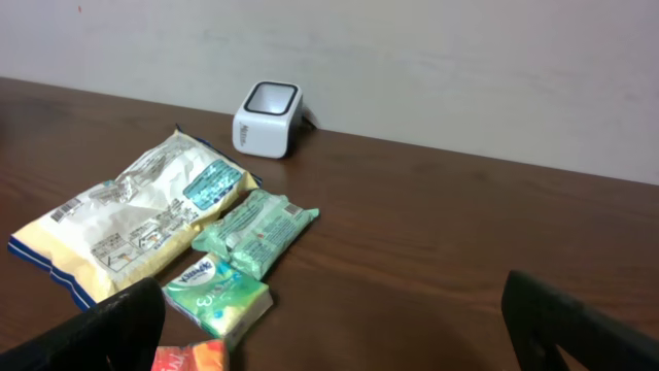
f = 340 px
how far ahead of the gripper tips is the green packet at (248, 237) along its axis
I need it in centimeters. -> 19.4 cm
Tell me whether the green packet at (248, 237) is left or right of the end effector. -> left
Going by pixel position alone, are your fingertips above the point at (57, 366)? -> yes
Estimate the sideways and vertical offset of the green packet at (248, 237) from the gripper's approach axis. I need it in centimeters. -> 7.5 cm left, then 10.6 cm down
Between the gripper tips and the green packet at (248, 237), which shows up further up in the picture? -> the green packet at (248, 237)
